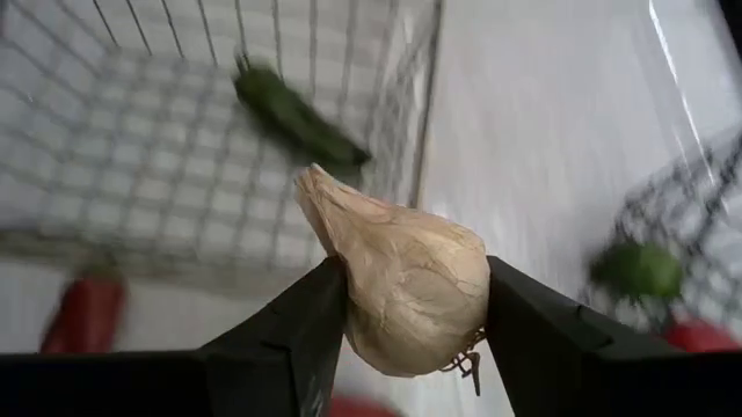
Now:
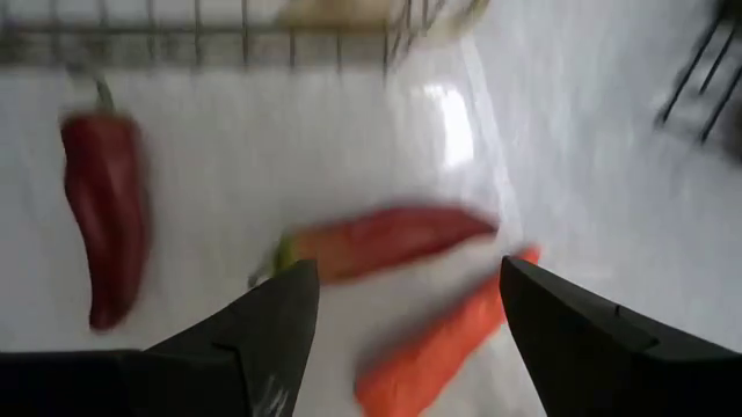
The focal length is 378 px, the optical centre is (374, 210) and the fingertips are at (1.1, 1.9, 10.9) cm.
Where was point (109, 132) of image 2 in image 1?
[102, 294]
